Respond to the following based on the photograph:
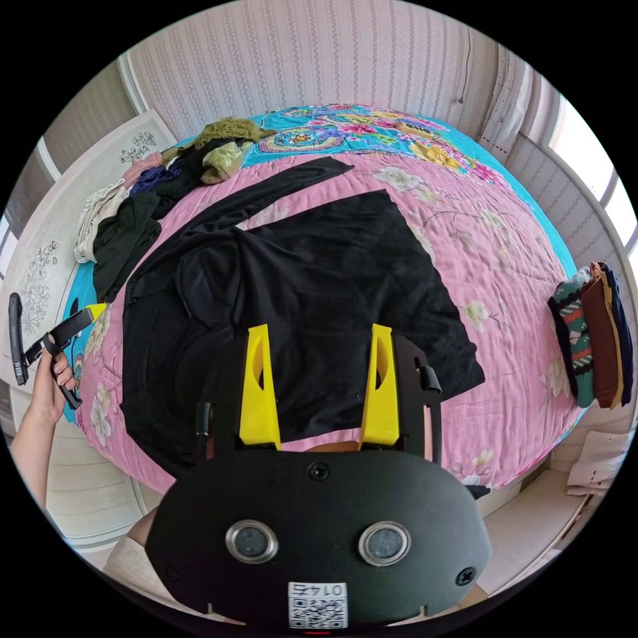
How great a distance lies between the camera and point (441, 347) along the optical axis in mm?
273

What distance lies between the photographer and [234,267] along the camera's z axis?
337 millimetres

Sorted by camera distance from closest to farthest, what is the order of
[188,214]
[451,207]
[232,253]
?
[232,253], [451,207], [188,214]

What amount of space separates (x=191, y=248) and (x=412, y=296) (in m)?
0.48

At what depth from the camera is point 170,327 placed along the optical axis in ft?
1.02

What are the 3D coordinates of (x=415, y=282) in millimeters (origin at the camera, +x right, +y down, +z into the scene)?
(183, -81, 323)

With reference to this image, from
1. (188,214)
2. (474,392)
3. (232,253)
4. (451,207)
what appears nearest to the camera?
(474,392)

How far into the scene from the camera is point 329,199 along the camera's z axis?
1.372 ft

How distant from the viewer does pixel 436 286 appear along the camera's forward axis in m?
0.32

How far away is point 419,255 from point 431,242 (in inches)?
2.60

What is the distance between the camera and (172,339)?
0.30m

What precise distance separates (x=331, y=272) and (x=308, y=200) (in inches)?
9.54

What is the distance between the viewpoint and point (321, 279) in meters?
0.35

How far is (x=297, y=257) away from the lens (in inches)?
14.33

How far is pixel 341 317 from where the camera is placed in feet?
1.05

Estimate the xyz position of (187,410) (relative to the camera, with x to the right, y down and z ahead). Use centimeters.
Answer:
(-23.0, 14.8, 25.2)

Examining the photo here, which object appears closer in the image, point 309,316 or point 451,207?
point 309,316

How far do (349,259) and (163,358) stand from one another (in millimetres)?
424

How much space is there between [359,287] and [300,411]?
0.775 ft

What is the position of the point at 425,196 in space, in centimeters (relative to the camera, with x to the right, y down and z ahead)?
(30.5, -37.0, 40.9)

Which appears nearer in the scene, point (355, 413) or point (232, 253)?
point (355, 413)

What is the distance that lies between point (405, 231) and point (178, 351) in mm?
539

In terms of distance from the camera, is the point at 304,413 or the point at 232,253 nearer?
the point at 304,413
